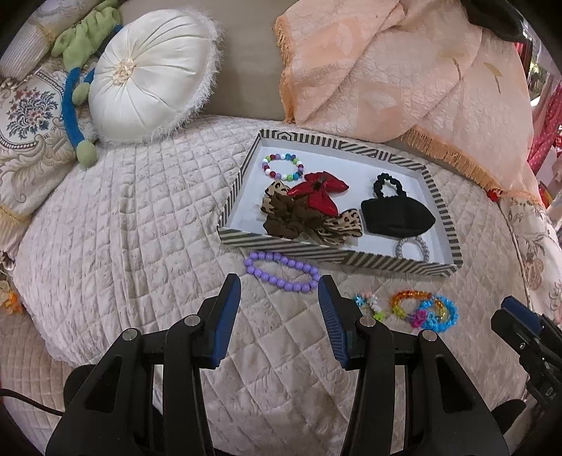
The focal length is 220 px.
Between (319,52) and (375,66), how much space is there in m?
0.12

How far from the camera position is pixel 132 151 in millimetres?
382

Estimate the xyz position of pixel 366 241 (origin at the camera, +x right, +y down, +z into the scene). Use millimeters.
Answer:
(117, 15, 272)

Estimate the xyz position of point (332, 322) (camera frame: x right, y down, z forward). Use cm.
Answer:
(2.4, 4.1, 8.7)

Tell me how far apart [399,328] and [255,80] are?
0.57 m

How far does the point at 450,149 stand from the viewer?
0.38 m

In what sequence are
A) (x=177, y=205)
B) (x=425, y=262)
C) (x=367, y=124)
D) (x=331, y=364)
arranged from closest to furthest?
(x=331, y=364) → (x=425, y=262) → (x=177, y=205) → (x=367, y=124)

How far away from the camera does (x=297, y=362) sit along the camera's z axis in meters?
0.18

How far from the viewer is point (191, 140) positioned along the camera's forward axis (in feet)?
1.32

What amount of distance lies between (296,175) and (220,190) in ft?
0.39

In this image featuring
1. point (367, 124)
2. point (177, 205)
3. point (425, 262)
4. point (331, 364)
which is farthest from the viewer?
point (367, 124)

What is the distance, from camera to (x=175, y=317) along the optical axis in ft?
0.65

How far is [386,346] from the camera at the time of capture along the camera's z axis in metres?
0.06

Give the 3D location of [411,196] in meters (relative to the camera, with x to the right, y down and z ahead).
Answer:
(0.241, -0.061, 0.338)

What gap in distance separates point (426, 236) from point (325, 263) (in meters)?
0.18

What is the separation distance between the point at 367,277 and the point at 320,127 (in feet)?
1.16

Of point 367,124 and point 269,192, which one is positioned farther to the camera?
point 367,124

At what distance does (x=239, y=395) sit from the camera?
15.8cm

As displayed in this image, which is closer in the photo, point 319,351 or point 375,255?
point 319,351

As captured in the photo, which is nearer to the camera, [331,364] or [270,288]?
[331,364]

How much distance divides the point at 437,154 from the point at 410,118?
124 mm

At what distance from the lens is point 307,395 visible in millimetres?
161

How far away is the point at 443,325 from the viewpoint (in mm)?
193
